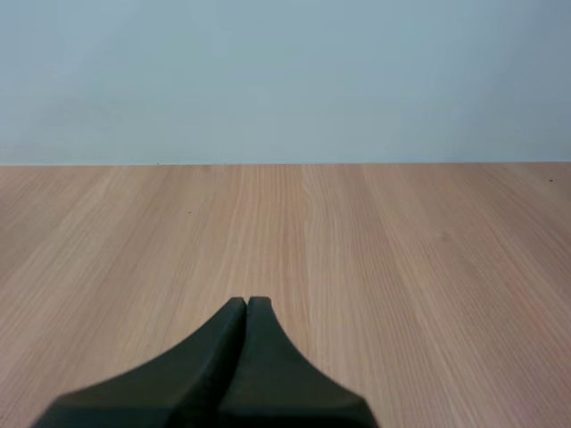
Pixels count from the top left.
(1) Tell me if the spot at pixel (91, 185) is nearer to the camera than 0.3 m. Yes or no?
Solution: No.
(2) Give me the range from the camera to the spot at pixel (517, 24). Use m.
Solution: 0.384
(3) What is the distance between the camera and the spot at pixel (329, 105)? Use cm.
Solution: 43.9
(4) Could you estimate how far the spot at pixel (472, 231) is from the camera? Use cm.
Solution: 36.0
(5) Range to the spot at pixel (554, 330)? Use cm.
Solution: 25.9
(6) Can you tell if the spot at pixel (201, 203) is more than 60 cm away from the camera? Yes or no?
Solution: No.
